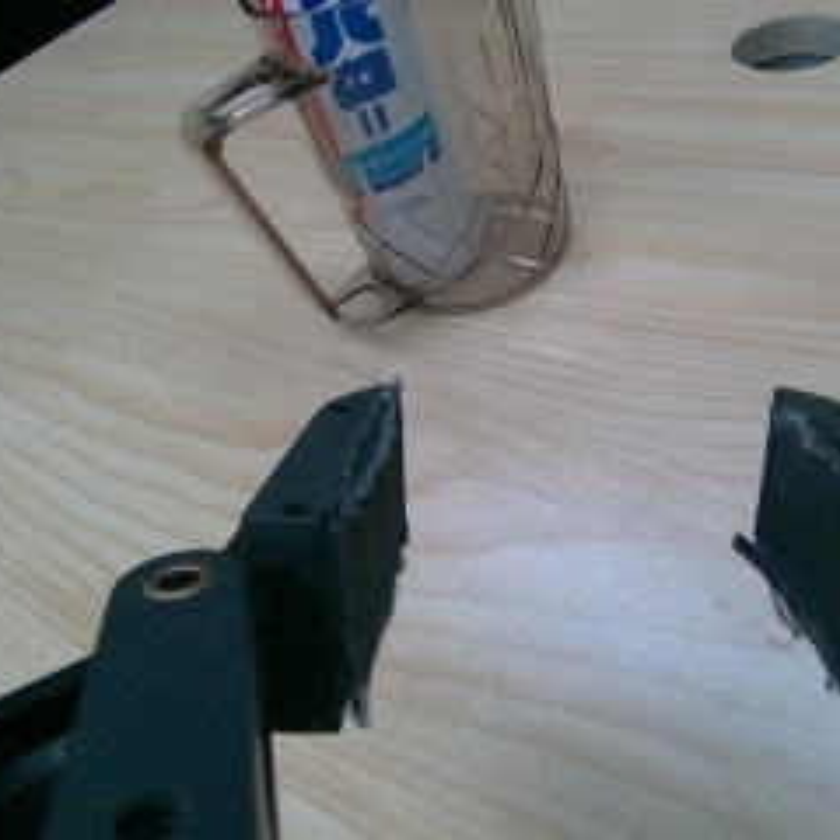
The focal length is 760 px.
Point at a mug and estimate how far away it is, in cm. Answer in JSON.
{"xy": [481, 211], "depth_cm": 22.5}
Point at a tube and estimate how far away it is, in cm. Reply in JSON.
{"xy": [365, 124], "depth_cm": 20.0}
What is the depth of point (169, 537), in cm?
21.7
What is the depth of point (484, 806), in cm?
15.2
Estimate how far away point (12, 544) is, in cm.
23.0
